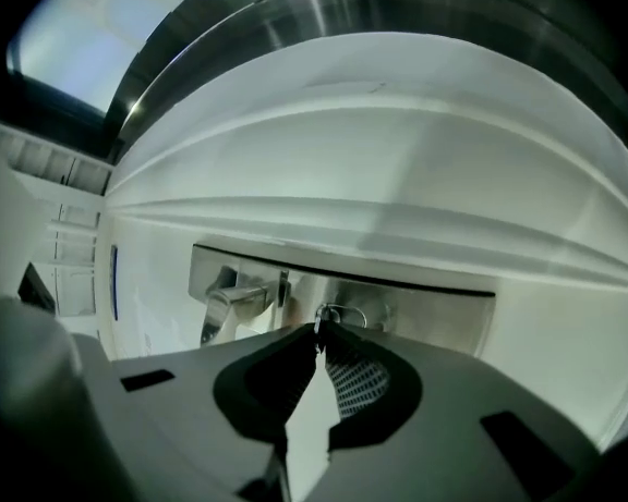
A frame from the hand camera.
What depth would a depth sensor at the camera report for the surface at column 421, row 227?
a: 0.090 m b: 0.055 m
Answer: a
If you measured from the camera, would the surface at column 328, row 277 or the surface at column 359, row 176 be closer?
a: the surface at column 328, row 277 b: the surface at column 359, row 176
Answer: b
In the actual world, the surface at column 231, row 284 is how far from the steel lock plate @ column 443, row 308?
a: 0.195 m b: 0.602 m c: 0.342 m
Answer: a
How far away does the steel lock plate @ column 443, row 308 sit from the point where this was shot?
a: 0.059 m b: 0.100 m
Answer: b
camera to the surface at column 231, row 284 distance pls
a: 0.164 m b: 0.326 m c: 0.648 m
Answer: a
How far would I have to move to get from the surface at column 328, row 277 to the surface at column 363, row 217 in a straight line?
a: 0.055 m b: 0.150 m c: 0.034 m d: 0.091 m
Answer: a
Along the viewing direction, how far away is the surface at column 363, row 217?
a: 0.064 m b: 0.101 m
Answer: b
